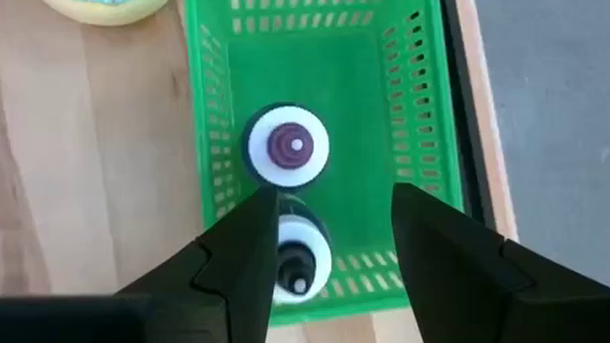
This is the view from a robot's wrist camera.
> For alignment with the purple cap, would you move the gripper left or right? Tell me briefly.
Pretty sure it's left.
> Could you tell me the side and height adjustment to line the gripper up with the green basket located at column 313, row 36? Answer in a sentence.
Move 0.6 cm left and 2.0 cm up to align with the green basket.
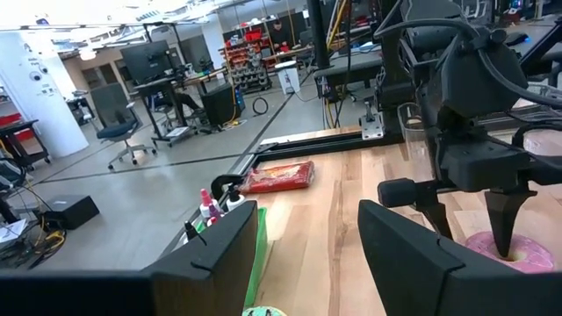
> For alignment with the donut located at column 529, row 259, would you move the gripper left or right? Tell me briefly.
Pretty sure it's right.
